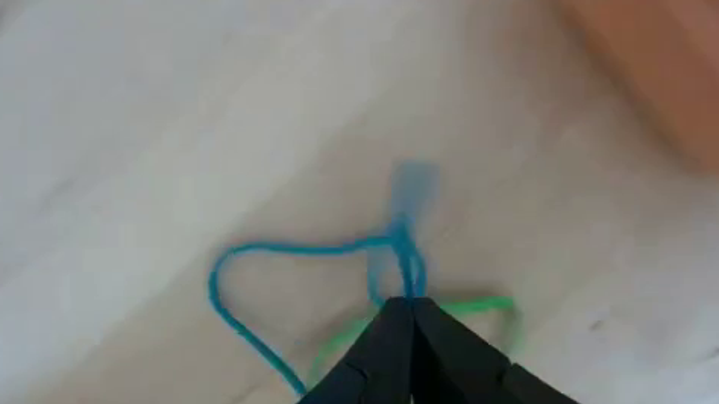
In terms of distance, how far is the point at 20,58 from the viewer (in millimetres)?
155

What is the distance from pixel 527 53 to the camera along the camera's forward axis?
15.9cm

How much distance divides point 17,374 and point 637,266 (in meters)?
0.218

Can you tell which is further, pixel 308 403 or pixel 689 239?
pixel 689 239

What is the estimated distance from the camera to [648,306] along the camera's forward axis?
168mm

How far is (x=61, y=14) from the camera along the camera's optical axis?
0.506 feet

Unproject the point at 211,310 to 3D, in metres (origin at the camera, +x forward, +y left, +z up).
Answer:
(0.165, 0.051, -0.037)

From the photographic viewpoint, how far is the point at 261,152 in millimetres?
160

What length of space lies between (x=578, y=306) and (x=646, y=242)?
0.031 metres

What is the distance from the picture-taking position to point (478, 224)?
16.4 cm

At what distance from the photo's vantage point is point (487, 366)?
71 millimetres

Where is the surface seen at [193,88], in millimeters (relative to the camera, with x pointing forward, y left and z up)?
(158, 53, 36)

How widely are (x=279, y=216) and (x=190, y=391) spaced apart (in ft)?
0.231

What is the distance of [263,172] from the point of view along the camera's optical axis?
161mm

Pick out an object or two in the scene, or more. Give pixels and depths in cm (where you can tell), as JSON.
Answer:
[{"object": "bin", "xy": [707, 63], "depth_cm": 15.6}, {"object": "blue rubber band", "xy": [238, 281]}, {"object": "green band", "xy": [487, 304]}]

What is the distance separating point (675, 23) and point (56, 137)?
0.198 m
